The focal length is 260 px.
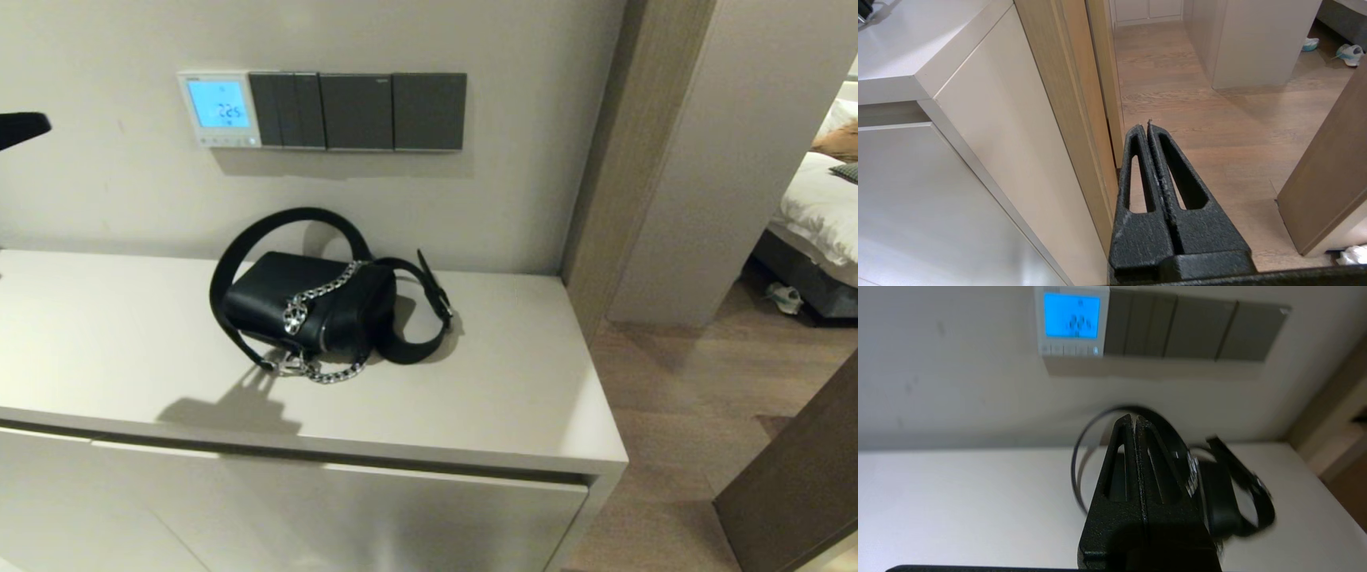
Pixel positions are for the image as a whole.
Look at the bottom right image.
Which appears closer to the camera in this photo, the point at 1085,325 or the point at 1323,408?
the point at 1085,325

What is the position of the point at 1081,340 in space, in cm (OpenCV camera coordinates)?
(-4.1, -12.0, 33.6)

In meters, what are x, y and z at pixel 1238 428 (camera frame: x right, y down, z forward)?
(0.250, -0.009, 0.516)

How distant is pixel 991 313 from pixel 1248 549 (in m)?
0.47

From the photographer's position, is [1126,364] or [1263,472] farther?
[1263,472]

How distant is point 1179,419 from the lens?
47.7 cm

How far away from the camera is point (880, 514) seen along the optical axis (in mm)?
330

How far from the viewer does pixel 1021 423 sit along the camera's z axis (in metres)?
0.44

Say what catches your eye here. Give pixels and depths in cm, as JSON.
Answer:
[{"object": "buttons", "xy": [1068, 350], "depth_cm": 34.1}]

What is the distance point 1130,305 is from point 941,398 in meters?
0.31

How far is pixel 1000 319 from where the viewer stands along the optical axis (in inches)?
12.59

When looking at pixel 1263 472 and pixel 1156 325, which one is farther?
pixel 1263 472

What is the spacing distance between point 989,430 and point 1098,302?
0.28 m

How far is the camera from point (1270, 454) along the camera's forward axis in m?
0.50

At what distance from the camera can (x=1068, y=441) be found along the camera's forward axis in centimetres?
47.7

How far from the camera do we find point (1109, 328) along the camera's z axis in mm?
332

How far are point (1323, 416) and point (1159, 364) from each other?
33.5 centimetres

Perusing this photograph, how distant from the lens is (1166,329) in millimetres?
342
